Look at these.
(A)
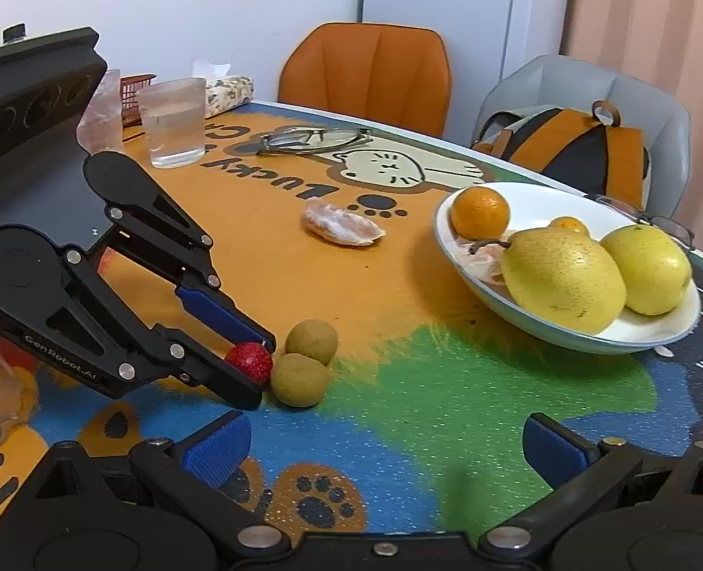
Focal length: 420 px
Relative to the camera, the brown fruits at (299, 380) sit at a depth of nineteen centimetres.
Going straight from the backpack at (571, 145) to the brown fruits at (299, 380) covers seventy centimetres.
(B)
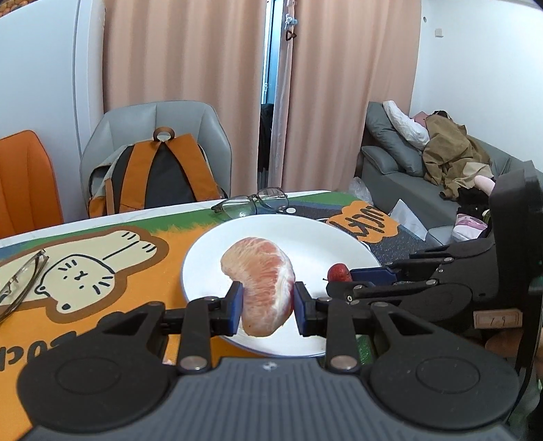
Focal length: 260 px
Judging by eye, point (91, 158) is fifty-nine centimetres from the camera.
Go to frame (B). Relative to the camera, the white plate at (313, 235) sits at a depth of thirty-two centimetres.
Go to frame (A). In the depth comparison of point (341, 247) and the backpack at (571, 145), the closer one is point (341, 247).
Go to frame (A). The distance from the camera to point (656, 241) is twenty-three centimetres.
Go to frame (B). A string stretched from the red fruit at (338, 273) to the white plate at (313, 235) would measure nine centimetres.
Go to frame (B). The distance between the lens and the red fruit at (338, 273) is twenty-three centimetres.
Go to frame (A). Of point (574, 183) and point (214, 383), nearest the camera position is point (214, 383).
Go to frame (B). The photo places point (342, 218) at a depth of forty-three centimetres.
